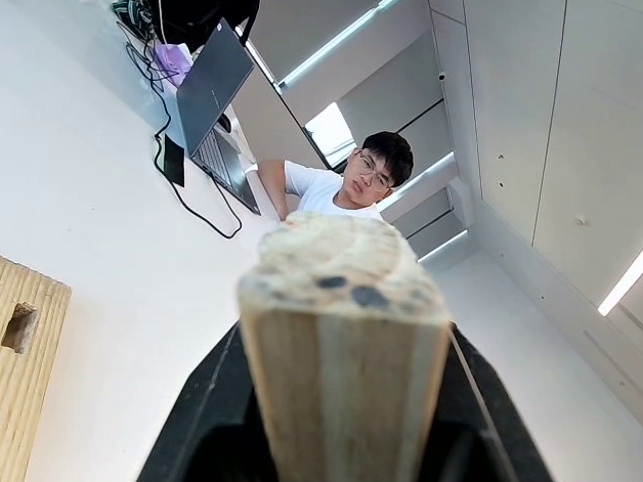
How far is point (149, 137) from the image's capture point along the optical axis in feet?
1.957

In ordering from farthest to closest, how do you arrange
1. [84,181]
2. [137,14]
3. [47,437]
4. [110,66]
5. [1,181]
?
1. [137,14]
2. [110,66]
3. [84,181]
4. [1,181]
5. [47,437]

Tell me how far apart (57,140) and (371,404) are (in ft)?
1.551

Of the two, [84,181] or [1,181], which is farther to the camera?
[84,181]

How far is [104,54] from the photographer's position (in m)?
0.647

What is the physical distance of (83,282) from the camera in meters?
0.289

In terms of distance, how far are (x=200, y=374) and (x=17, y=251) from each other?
0.949 feet

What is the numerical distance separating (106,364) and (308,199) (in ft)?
3.125

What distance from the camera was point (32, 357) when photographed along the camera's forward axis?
0.643 ft

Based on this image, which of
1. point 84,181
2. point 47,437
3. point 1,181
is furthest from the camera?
point 84,181

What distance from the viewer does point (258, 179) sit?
1.144m

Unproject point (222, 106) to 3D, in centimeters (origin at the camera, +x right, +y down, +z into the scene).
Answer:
(-20.1, -27.3, 66.9)

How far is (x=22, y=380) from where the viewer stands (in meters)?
0.184

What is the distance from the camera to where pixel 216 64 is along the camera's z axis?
74.9cm

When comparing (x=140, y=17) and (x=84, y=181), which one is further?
(x=140, y=17)

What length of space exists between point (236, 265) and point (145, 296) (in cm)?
24.0

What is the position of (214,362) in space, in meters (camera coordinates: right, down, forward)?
(-0.023, 0.026, 0.067)

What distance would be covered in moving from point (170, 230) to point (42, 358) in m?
0.282

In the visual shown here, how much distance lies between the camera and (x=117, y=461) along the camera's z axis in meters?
0.218

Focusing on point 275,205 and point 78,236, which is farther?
point 275,205

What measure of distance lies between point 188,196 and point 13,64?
0.264 meters

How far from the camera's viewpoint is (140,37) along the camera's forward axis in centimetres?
91.1

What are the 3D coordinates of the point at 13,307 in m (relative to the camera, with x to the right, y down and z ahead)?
(-0.199, 0.043, 0.205)
